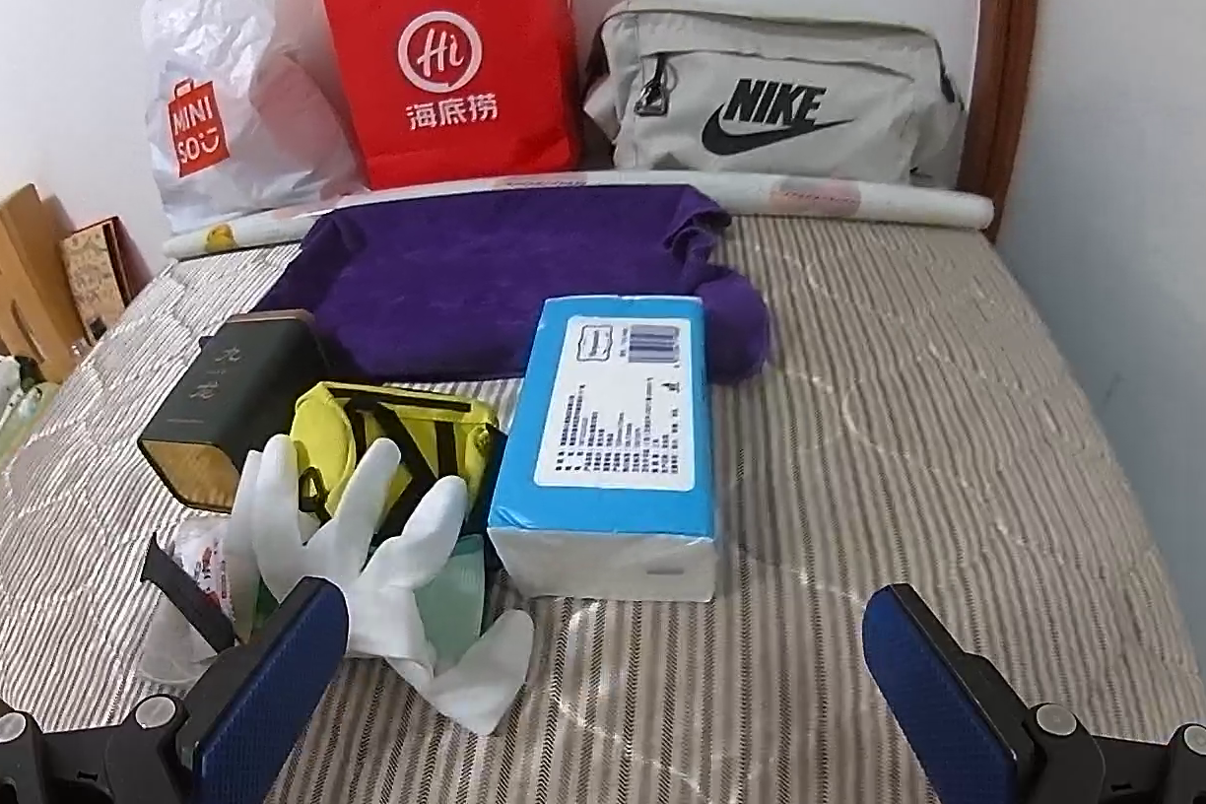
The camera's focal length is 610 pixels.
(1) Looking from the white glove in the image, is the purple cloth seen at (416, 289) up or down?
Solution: Up.
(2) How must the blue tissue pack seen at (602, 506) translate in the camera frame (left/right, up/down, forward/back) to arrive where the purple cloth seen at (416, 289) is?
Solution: 6 in to the left, 5 in up, 9 in forward.
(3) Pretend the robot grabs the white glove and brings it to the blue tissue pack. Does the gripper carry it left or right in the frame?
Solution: Right.
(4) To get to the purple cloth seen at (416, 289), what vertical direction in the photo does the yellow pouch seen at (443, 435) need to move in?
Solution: Up.
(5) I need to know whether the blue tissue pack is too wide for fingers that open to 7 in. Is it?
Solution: No.
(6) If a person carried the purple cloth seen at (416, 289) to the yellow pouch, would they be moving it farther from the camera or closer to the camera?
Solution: Closer.
